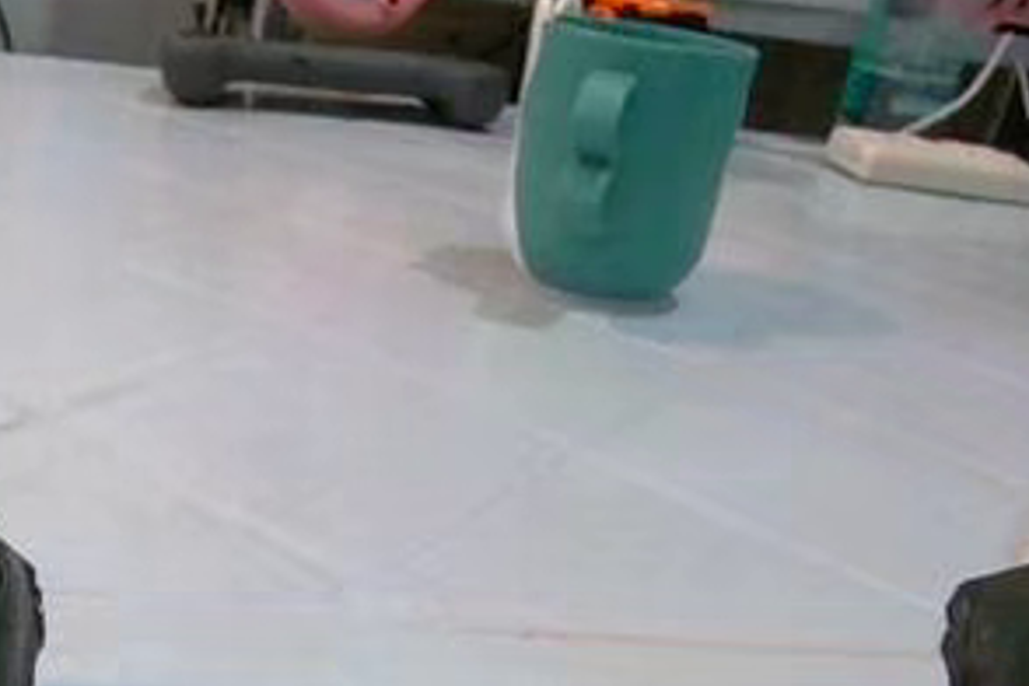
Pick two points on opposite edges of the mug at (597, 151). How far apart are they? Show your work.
Physical size ≈ 7.4 cm
Opposite edges: (521, 131), (720, 184)
Apparent size = √((720 - 521)² + (184 - 131)²) = 206 px
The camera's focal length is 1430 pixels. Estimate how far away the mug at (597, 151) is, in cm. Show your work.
Depth = focal length · physical size / apparent size = 1430 · 7.4 / 206 = 51.4 cm
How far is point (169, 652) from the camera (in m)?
0.274
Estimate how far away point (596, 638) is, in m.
0.300
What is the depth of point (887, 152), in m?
0.860
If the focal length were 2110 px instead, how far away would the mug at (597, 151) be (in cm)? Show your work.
Depth = focal length · physical size / apparent size = 2110 · 7.4 / 206 = 75.8 cm
